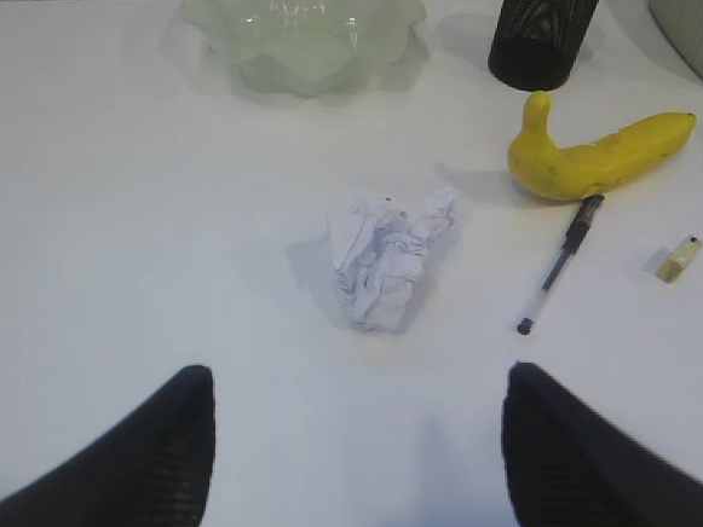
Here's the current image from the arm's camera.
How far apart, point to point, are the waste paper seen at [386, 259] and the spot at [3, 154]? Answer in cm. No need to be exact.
About 33 centimeters
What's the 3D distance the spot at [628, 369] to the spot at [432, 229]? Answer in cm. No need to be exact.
About 16 centimeters
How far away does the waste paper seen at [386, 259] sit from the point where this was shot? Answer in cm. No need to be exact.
About 38 centimeters
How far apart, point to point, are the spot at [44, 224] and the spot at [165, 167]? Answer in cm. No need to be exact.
About 10 centimeters
